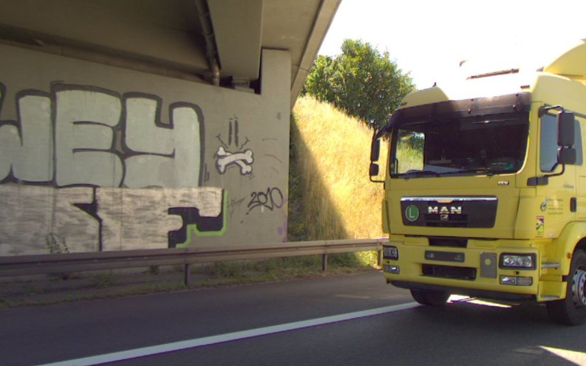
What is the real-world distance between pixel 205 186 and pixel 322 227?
4974mm

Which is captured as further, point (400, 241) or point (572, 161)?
point (400, 241)

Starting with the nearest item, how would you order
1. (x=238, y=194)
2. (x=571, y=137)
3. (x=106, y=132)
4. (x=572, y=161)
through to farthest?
(x=571, y=137), (x=572, y=161), (x=106, y=132), (x=238, y=194)

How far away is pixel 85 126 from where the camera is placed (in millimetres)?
13331

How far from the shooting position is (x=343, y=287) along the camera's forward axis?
11.0 metres

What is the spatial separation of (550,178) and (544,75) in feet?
4.25

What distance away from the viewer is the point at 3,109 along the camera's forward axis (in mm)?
12035

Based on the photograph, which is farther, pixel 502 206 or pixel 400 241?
pixel 400 241

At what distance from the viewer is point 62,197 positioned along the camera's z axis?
42.4 ft

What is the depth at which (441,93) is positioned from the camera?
890 cm

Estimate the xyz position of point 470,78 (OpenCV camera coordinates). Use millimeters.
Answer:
(2671, -1532, 9576)

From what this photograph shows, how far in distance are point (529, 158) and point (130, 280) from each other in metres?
8.52

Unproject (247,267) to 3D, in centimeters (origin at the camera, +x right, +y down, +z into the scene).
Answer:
(-117, 208, 1532)

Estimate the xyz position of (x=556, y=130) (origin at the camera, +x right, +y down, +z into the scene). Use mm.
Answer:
(3479, -670, 8460)

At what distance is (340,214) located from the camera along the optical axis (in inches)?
778

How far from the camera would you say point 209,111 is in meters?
15.9

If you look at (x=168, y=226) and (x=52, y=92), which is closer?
(x=52, y=92)

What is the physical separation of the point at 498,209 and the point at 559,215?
739 mm

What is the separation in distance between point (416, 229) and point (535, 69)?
2538 millimetres

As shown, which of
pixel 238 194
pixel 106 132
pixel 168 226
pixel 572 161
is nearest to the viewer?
pixel 572 161

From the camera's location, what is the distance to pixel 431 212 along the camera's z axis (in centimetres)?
861

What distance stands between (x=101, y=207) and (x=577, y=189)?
9.72 meters

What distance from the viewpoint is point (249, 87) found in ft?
55.5
